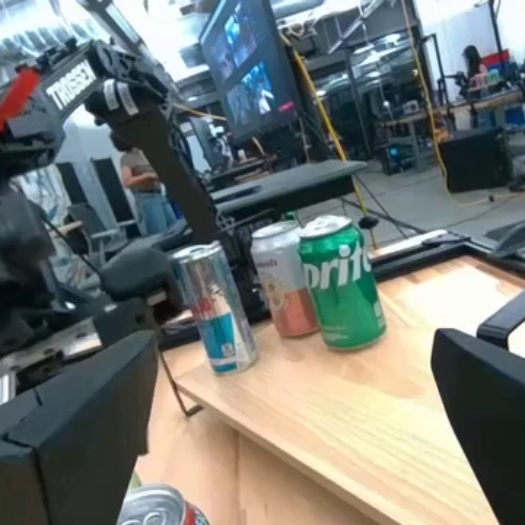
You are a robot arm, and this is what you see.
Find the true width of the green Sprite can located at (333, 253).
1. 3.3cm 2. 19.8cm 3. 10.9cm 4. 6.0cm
4
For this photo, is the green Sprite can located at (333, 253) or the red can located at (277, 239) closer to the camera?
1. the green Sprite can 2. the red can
1
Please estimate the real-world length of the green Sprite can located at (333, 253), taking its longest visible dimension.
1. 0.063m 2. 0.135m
2
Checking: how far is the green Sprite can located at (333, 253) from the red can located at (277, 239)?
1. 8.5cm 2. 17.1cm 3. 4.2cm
1
